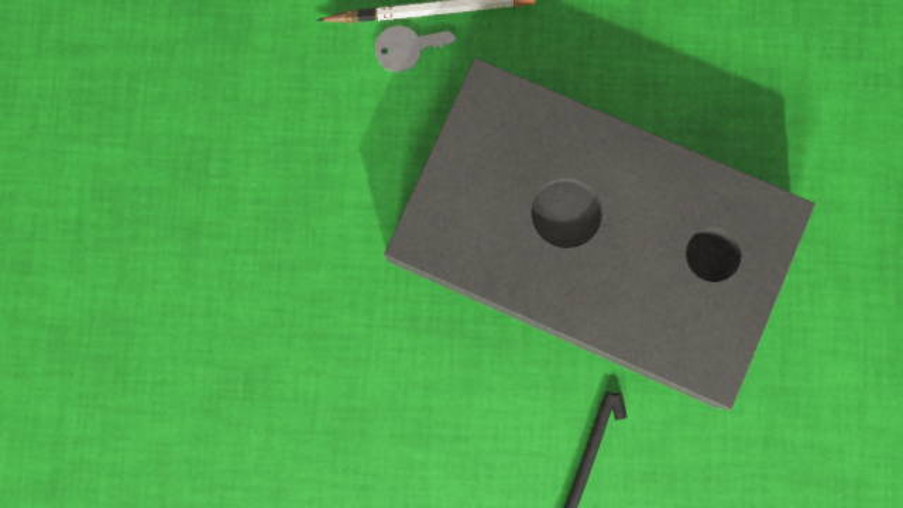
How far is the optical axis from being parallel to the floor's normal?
7 deg.

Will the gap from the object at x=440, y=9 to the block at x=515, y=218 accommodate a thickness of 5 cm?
No.

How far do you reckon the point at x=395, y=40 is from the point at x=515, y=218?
13 cm.

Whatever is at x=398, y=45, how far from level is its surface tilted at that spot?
0 deg.

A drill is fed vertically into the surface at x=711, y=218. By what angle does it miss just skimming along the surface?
90 deg.

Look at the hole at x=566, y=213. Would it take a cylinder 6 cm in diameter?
No.

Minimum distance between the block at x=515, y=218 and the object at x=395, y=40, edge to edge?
2 cm.

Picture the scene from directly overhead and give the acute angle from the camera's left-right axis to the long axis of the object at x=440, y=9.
6 deg.

